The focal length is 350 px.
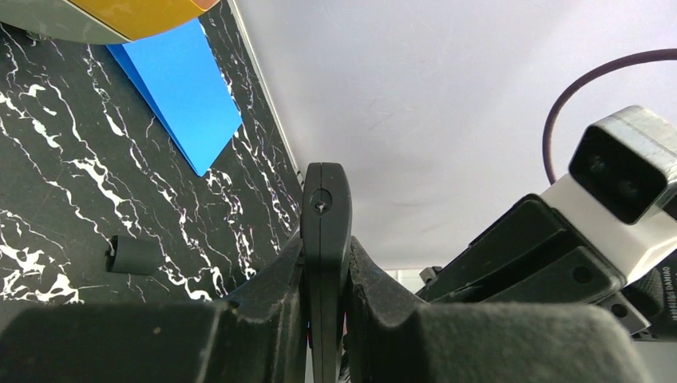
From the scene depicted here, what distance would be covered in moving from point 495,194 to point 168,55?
67.7 cm

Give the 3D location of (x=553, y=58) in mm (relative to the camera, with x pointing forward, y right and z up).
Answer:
(584, 379, 234)

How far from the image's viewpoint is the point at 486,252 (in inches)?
6.99

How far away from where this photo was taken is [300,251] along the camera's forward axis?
114 millimetres

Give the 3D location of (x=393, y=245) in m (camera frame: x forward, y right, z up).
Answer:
(0.924, 0.163, -0.135)

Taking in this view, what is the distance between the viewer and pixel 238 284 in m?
0.55

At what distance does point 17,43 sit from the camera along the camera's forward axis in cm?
30.4

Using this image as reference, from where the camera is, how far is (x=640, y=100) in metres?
0.58

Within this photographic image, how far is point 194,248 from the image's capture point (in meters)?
0.47

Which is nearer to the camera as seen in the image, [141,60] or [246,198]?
[141,60]

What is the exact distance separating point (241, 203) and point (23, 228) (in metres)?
0.31

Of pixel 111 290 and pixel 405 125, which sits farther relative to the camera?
pixel 405 125

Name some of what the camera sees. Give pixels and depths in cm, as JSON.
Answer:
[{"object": "blue sheet", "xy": [180, 88], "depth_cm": 46.5}]

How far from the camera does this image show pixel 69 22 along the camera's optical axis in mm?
273

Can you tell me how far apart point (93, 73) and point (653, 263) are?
48.7 centimetres

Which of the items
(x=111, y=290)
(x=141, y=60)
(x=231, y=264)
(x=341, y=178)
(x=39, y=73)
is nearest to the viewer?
(x=341, y=178)

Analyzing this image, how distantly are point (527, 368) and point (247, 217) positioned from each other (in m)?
0.59

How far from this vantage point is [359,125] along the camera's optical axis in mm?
756
